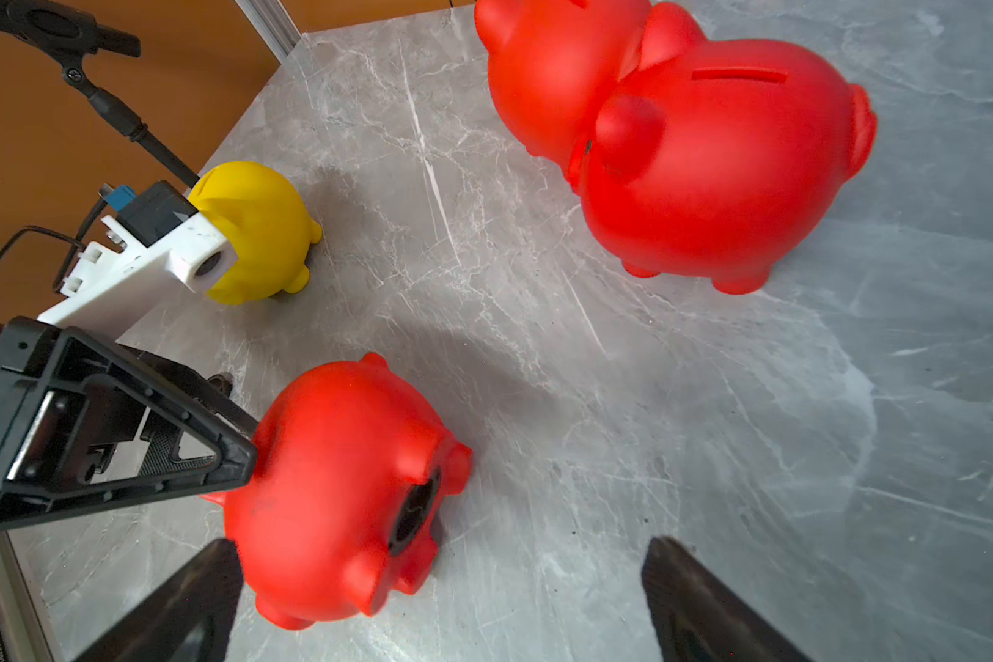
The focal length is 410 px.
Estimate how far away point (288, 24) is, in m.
0.686
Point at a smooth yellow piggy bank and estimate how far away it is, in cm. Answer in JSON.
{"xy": [244, 196], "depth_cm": 32.5}
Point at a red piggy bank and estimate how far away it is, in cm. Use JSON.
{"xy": [732, 135], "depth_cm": 16.5}
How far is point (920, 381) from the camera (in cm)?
18.1
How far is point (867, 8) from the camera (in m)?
0.272
